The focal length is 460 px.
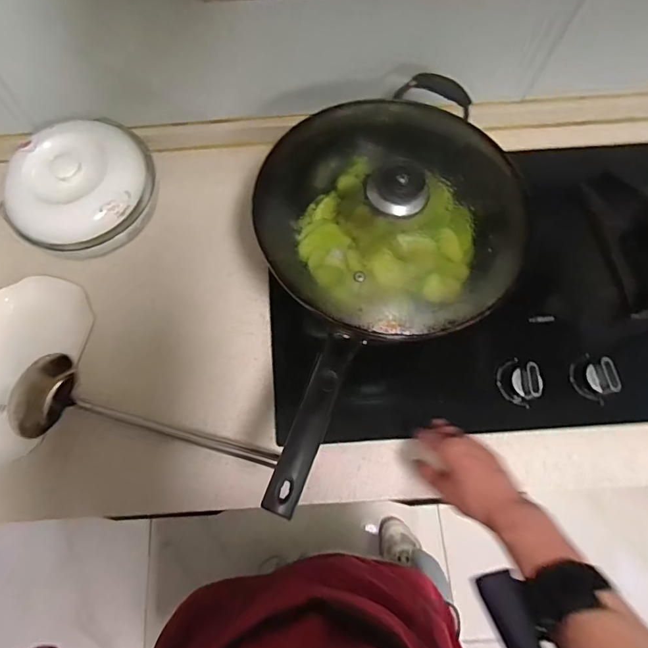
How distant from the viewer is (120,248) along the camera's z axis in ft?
2.177

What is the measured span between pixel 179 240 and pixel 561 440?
1.977 ft

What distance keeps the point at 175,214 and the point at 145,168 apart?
82mm

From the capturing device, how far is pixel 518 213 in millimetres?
524

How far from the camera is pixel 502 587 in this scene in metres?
0.418

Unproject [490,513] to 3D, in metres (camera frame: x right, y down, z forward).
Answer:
(0.155, 0.179, 0.466)

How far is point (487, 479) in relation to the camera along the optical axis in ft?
1.571

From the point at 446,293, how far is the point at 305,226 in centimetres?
20.2

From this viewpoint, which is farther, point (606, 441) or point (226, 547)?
point (226, 547)

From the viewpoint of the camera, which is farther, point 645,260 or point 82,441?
point 645,260

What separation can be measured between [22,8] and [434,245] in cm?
61.5

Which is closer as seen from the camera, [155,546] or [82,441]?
[82,441]

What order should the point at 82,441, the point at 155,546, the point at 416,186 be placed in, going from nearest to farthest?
the point at 416,186 → the point at 82,441 → the point at 155,546

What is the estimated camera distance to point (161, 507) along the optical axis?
1.930ft

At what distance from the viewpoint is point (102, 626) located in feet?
4.031

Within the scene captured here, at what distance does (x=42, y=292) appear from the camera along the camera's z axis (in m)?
0.631

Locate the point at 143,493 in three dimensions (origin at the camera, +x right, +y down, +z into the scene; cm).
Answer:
(-23.7, 21.7, 59.0)

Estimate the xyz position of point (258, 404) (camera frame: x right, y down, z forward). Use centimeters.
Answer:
(-9.3, 10.8, 63.0)

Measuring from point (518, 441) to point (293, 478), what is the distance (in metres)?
0.341

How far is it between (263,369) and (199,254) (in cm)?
20.8

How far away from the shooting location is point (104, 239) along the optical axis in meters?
0.624

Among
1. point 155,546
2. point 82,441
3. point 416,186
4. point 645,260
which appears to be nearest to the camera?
point 416,186

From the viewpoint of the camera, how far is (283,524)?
4.189 ft
